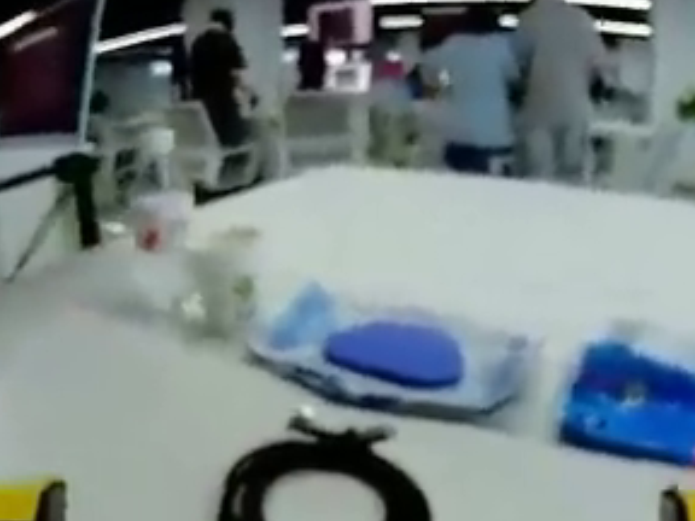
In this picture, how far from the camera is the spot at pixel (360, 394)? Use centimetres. 33.4
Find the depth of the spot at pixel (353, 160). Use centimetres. 299.7
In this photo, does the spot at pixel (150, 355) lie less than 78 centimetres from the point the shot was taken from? Yes.
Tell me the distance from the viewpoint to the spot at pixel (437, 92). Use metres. 2.736
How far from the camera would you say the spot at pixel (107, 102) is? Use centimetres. 444.6
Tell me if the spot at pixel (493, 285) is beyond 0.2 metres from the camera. Yes.
